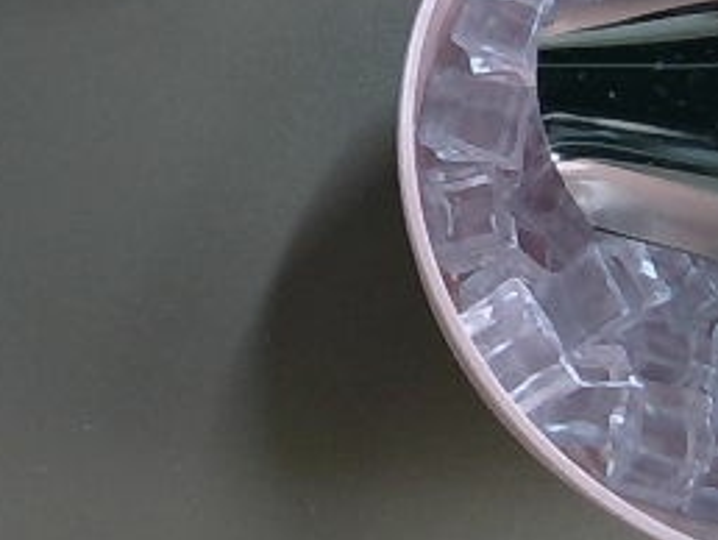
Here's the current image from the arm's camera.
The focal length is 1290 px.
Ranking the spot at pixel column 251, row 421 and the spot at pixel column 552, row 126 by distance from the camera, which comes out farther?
spot at pixel column 251, row 421
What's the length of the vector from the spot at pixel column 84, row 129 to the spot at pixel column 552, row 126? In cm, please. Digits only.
14.4
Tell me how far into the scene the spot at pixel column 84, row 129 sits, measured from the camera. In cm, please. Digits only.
38.1
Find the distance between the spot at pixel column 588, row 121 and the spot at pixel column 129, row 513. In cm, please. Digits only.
16.5
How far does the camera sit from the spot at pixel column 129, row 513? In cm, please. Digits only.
35.8
